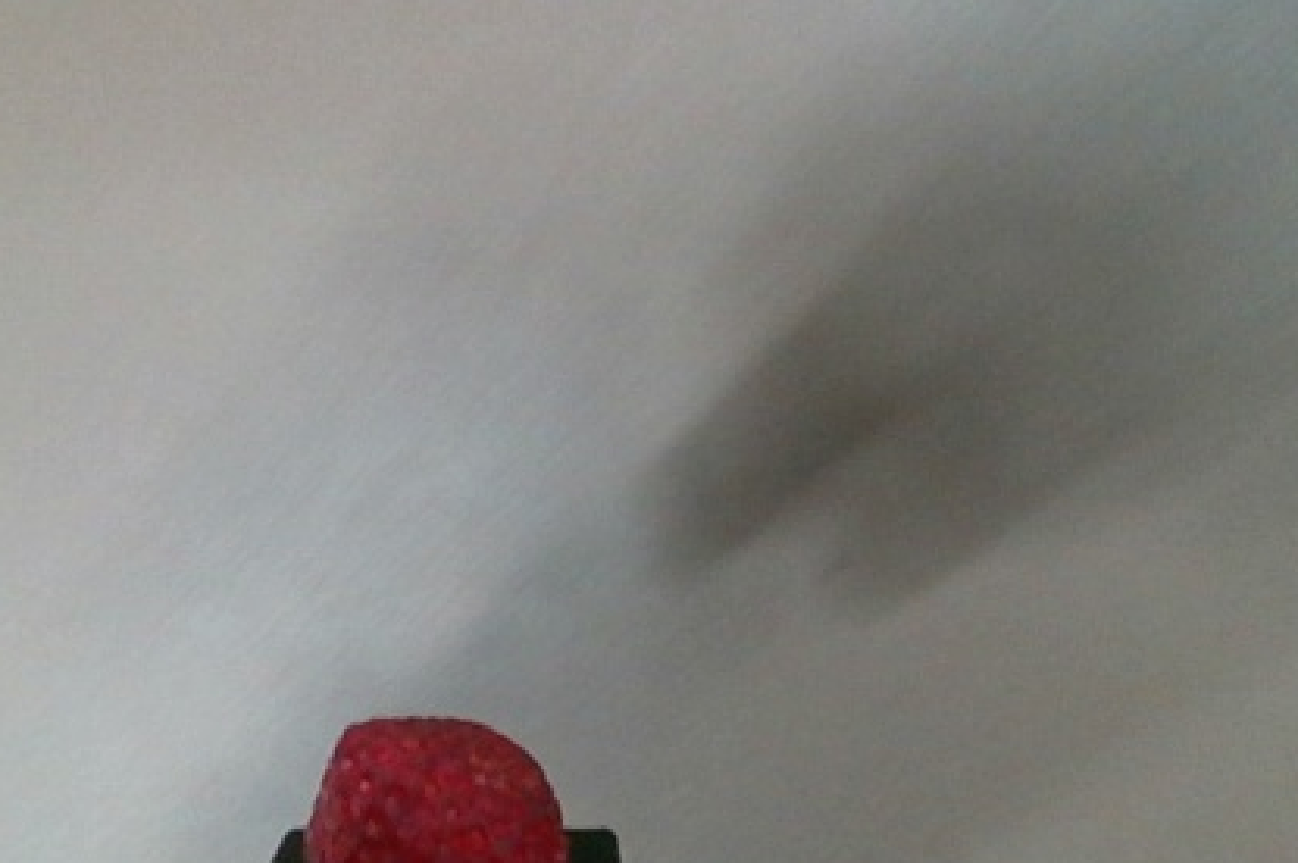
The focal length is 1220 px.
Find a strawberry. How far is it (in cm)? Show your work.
Pixel: (436, 830)
Endpoints: (308, 861), (567, 861)
Span in the image = 567 - 308 = 259 px
Physical span ≈ 3.1 cm
Depth = focal length · physical span / span in the image = 1220 · 3.1 / 259 = 14.6 cm
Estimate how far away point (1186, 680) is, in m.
0.18
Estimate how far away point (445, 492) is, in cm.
21.2
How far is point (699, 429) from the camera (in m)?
0.19
